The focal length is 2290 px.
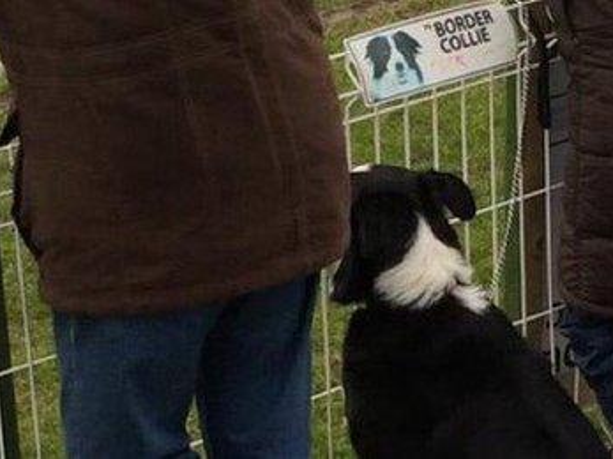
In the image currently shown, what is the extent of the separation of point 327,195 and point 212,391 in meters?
0.44

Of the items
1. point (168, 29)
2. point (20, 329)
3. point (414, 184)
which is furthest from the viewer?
point (20, 329)

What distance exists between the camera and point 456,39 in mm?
4846

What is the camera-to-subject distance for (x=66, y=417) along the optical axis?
145 inches

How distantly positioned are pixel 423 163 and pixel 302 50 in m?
2.30

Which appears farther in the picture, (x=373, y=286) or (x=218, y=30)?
(x=373, y=286)

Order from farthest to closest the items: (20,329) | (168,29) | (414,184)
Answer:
(20,329), (414,184), (168,29)

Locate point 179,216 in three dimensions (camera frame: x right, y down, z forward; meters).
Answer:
(-0.19, -0.02, 3.47)

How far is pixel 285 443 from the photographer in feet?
12.6

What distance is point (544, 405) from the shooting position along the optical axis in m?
4.56

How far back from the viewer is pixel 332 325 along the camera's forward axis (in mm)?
5820

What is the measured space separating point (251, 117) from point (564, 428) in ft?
4.50

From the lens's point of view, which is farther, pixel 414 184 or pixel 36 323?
pixel 36 323

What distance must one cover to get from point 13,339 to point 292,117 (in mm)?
1945

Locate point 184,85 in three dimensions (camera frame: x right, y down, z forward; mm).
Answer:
(-181, -213, 3401)

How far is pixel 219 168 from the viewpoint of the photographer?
136 inches

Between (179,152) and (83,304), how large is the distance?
28cm

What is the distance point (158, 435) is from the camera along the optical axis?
3.68 meters

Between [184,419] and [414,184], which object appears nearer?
[184,419]

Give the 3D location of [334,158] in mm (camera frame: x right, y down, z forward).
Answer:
(44, -112, 3582)

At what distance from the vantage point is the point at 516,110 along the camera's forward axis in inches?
202

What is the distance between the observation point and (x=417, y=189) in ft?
14.8

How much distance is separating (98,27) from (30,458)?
8.00 ft
